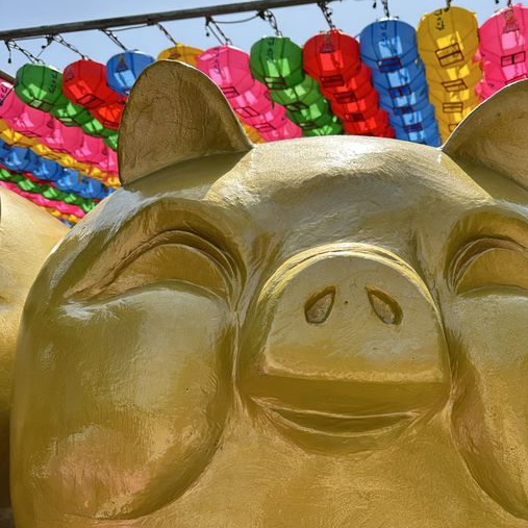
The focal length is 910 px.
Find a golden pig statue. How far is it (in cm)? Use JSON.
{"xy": [320, 392], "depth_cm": 201.5}
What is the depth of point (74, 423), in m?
2.085
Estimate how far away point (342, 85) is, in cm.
440.9
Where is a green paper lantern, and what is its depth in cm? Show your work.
Position in the image: (299, 95)
Edge pixels: (274, 101), (320, 91)
Size in the image = √((320 - 274)² + (101 - 91)²) = 47 px
Real size ≈ 23.2 cm
Distance = focal length · real size / size in the image = 910 · 23.2 / 47 = 449.2 cm
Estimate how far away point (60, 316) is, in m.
2.140
